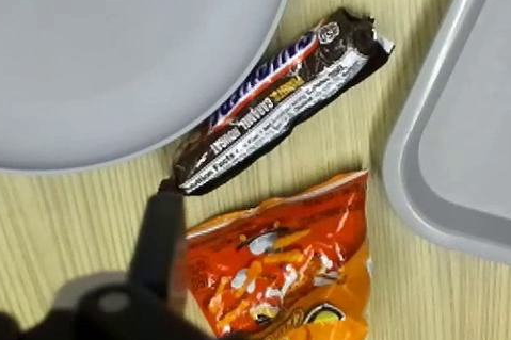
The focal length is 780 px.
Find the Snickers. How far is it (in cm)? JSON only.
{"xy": [285, 104], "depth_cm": 37.9}
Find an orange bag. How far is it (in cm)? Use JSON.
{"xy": [296, 263], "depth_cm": 40.2}
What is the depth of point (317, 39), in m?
0.366
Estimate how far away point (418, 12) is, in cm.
38.0
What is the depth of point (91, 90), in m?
0.397
